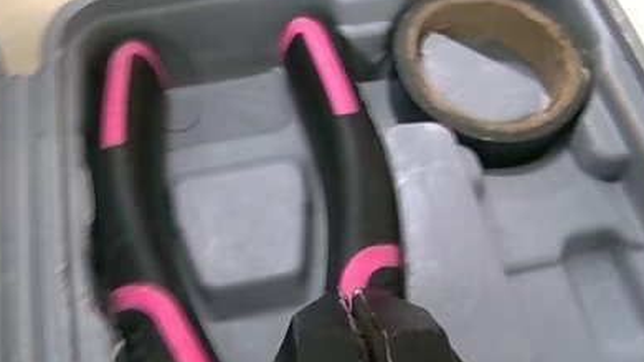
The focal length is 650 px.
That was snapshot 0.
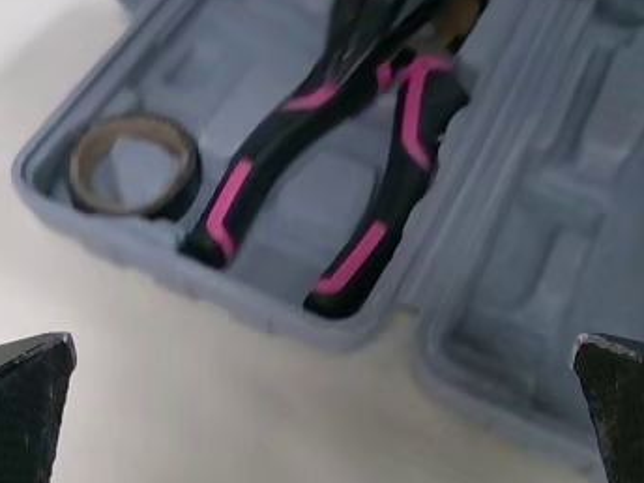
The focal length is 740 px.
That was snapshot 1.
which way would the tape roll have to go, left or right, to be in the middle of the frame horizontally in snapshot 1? right
